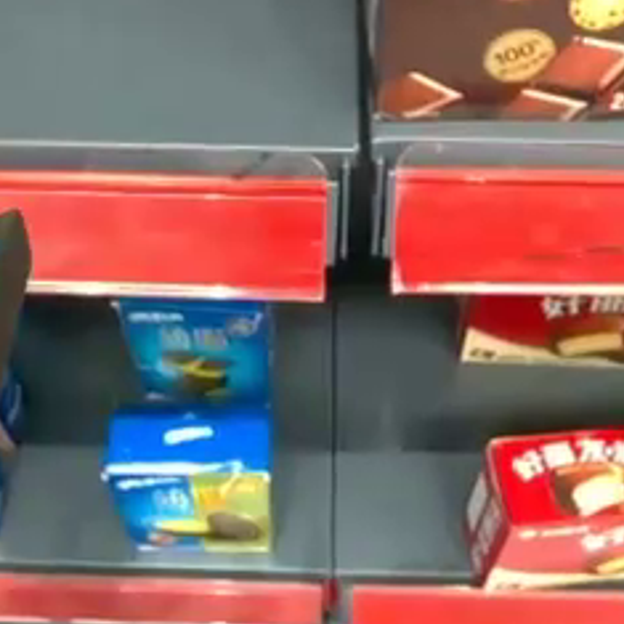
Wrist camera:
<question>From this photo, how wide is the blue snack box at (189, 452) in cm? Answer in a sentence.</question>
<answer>The span of the blue snack box at (189, 452) from edge to edge is 9.5 cm.</answer>
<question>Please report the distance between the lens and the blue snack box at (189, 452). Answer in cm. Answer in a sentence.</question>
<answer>The z-distance from the camera to the blue snack box at (189, 452) is 50.0 cm.</answer>
